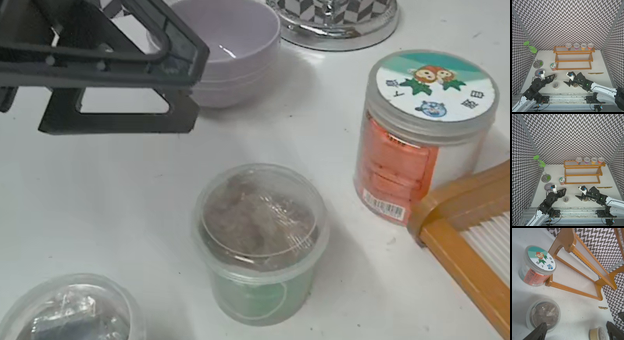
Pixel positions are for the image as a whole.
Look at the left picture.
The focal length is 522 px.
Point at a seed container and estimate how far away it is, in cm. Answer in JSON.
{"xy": [259, 245], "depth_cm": 28.4}
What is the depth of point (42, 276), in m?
0.342
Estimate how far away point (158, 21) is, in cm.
18.4
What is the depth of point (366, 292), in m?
0.331
